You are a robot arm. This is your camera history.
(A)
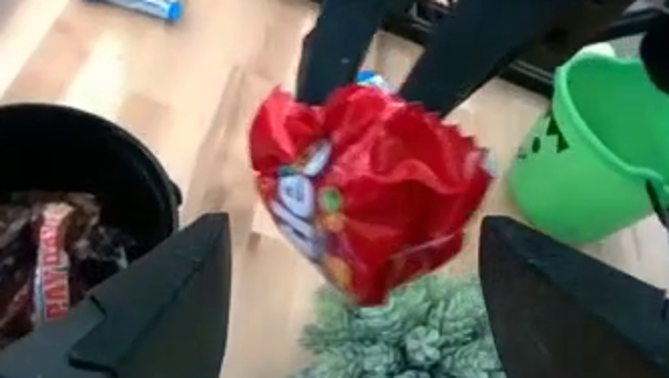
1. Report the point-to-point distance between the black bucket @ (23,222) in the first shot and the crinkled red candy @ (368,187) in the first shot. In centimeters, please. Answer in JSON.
{"answer_cm": 31.7}
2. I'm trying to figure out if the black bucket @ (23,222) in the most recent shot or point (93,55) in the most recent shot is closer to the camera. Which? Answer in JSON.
{"answer": "black bucket @ (23,222) in the most recent shot"}
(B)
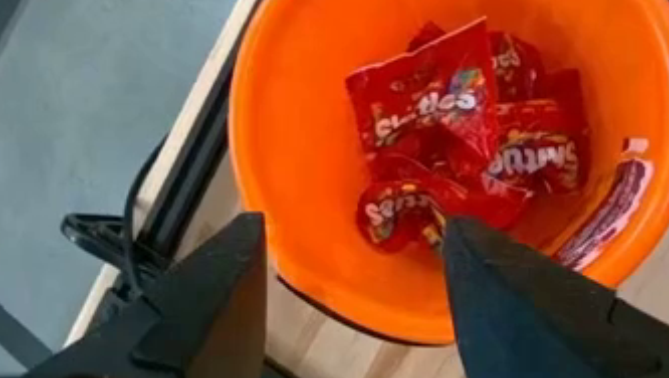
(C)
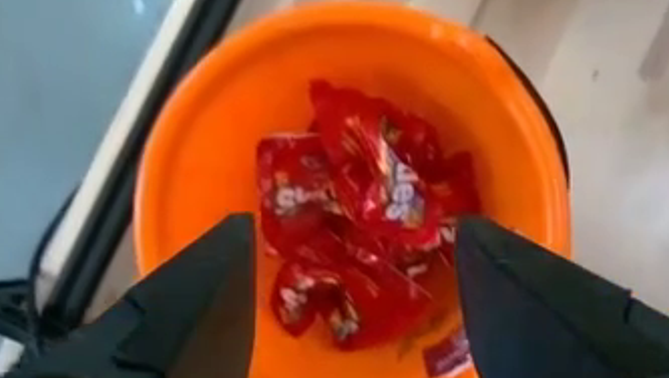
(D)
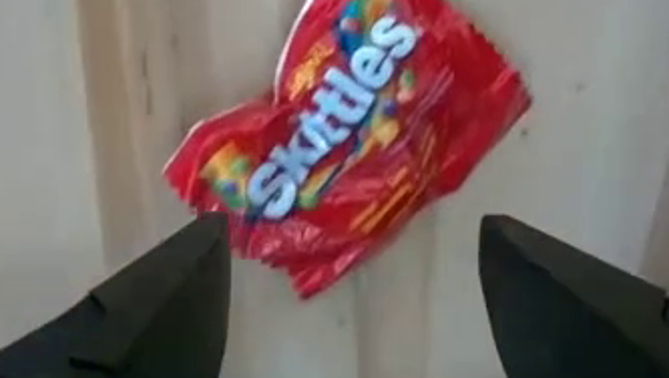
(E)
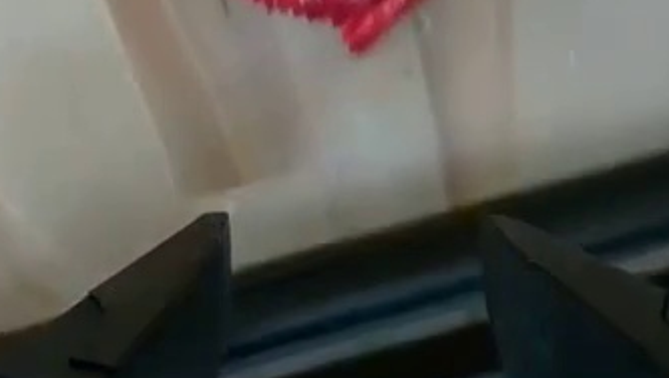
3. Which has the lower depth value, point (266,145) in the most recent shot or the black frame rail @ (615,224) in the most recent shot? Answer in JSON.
{"answer": "point (266,145) in the most recent shot"}
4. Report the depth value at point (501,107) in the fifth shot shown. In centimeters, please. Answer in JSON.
{"answer_cm": 17.8}
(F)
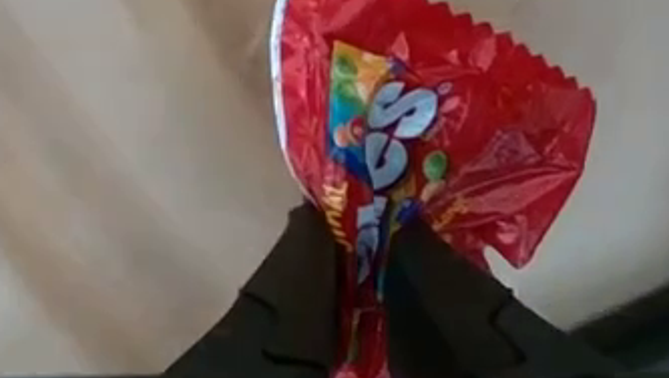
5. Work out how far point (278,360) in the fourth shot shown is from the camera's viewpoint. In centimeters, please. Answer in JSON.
{"answer_cm": 19.2}
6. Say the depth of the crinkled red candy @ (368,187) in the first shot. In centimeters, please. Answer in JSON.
{"answer_cm": 11.8}
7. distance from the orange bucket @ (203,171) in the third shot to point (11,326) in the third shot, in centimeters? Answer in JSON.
{"answer_cm": 17.8}
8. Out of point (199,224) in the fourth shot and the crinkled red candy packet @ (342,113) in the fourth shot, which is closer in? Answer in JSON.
{"answer": "point (199,224) in the fourth shot"}
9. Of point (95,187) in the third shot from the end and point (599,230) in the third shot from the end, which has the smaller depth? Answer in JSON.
{"answer": "point (95,187) in the third shot from the end"}
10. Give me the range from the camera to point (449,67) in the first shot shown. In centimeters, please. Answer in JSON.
{"answer_cm": 12.5}
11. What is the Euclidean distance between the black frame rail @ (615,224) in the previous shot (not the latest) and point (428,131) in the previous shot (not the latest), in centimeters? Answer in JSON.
{"answer_cm": 6.6}
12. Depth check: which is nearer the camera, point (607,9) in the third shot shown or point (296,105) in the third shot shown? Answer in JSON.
{"answer": "point (296,105) in the third shot shown"}
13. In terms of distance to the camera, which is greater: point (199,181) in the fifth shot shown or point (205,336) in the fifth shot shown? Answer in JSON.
{"answer": "point (199,181) in the fifth shot shown"}
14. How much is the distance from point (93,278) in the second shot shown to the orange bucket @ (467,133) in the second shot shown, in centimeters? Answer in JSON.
{"answer_cm": 127.9}
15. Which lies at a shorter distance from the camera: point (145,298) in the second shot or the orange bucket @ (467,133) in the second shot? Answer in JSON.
{"answer": "point (145,298) in the second shot"}
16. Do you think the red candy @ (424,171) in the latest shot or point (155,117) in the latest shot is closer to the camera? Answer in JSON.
{"answer": "red candy @ (424,171) in the latest shot"}
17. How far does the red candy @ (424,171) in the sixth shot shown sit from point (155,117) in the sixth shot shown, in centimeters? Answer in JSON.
{"answer_cm": 5.4}
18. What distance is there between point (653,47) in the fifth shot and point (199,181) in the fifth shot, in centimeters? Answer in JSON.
{"answer_cm": 12.7}
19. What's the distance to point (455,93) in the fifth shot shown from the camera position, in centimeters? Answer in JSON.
{"answer_cm": 17.1}
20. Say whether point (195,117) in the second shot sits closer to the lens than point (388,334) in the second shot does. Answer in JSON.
{"answer": false}
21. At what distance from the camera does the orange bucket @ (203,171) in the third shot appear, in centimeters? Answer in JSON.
{"answer_cm": 29.1}
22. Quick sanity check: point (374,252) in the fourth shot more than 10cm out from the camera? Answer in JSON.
{"answer": true}
